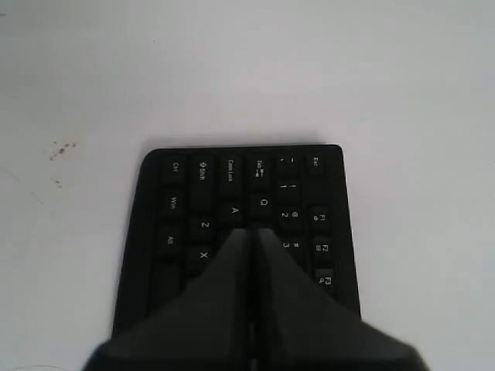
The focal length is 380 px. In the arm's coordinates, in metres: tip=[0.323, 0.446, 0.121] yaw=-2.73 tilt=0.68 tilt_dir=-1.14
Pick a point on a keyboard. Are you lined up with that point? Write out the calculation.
Keyboard: at (196, 193)
Spot straight below the gripper: (248, 287)
Offset right in the image ≈ -0.035 m
Offset up in the image ≈ 0.058 m
Image right, in the arm's axes = (cos(yaw), sin(yaw)) = (cos(-2.73), sin(-2.73)) = (-0.916, -0.400)
Image up, in the arm's axes = (-sin(yaw), cos(yaw)) = (0.400, -0.916)
Move = offset right * image right + offset up * image up = -0.035 * (-0.916, -0.400) + 0.058 * (0.400, -0.916) = (0.055, -0.039) m
Target = tip + move = (0.323, 0.446) + (0.055, -0.039) = (0.378, 0.407) m
Distance to move = sqrt(0.055^2 + (-0.039)^2) = 0.067 m
Lined up (within 0.02 m)? 0.067 >= 0.02, so no
